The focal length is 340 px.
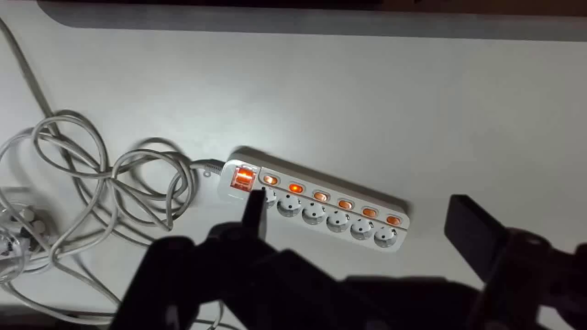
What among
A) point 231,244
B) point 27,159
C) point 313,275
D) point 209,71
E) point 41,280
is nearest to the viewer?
point 313,275

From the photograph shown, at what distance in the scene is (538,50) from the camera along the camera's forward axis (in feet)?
1.644

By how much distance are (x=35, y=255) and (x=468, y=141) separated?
2.441 feet

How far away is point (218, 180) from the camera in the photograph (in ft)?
1.836

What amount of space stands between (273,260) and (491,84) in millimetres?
543

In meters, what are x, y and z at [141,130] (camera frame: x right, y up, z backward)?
(-0.244, 0.058, -0.532)

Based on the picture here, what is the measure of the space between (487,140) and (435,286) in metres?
0.531

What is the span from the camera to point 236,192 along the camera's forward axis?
52.7 cm

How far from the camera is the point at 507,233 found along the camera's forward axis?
12.9 centimetres

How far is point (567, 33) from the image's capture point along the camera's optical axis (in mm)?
490

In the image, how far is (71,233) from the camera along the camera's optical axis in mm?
584

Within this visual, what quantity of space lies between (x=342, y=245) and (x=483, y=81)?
35.0 centimetres

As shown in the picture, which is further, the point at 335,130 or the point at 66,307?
the point at 66,307

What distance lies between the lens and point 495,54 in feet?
1.648

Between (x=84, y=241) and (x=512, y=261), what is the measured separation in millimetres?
664

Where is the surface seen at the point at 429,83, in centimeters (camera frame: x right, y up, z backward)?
(20.4, 12.7, -51.5)

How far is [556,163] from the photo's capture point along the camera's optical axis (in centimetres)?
56.0

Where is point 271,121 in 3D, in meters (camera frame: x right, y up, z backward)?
(-0.039, 0.072, -0.530)

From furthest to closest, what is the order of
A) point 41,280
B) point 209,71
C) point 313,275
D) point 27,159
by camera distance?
point 41,280 → point 27,159 → point 209,71 → point 313,275

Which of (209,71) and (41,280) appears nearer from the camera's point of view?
(209,71)

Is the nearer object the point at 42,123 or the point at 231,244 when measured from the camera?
the point at 231,244

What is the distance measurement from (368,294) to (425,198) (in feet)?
1.748

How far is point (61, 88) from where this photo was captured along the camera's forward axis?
509mm
